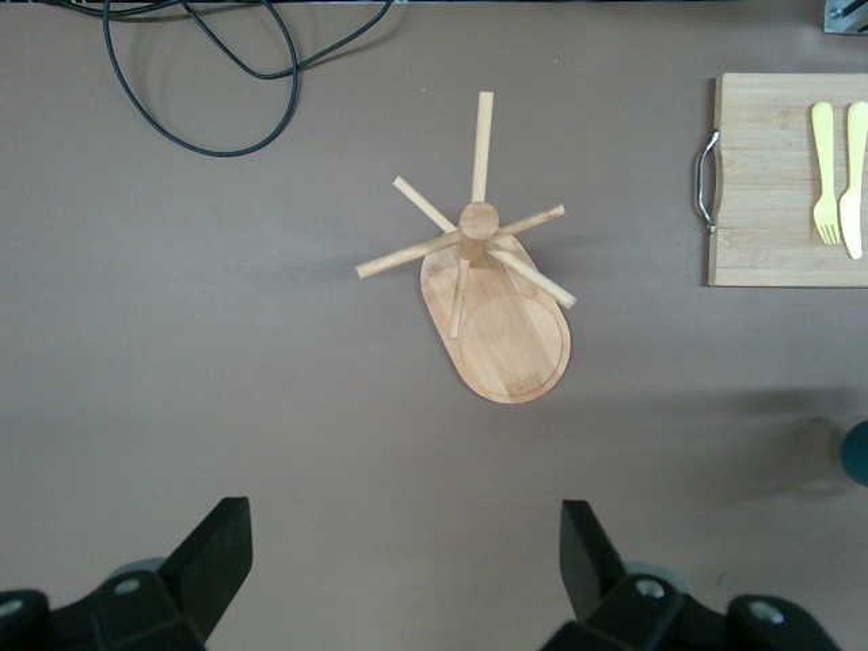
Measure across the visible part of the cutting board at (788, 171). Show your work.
True size: about 23.6 cm
Endpoints: (787, 285), (790, 74)
Size in pixels = sqrt((790 - 787)^2 + (285 - 74)^2) = 211 px
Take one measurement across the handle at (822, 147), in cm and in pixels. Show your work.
True size: about 10.0 cm
Endpoints: (821, 102), (824, 193)
Size in pixels = sqrt((824 - 821)^2 + (193 - 102)^2) = 91 px
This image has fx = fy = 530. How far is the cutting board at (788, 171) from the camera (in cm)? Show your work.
Depth = focal length * true size / size in pixels = 530 * 23.6 / 211 = 59.3 cm
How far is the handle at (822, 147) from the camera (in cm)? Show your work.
Depth = focal length * true size / size in pixels = 530 * 10.0 / 91 = 58.2 cm
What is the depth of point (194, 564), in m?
0.12
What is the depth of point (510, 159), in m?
0.61
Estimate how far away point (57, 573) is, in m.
0.64
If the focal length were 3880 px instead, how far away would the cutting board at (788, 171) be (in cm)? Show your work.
Depth = focal length * true size / size in pixels = 3880 * 23.6 / 211 = 434.0 cm
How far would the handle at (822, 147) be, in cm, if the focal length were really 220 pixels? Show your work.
Depth = focal length * true size / size in pixels = 220 * 10.0 / 91 = 24.2 cm
